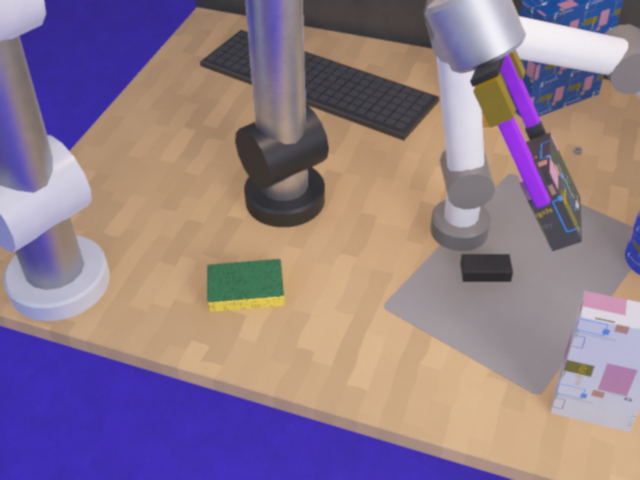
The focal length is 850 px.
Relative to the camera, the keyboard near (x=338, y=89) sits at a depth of 151 cm.
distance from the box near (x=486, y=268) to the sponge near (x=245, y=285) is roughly 34 cm
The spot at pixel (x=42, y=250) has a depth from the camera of 111 cm.
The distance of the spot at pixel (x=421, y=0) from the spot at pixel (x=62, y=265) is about 84 cm.
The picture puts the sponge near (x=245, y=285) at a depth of 117 cm.
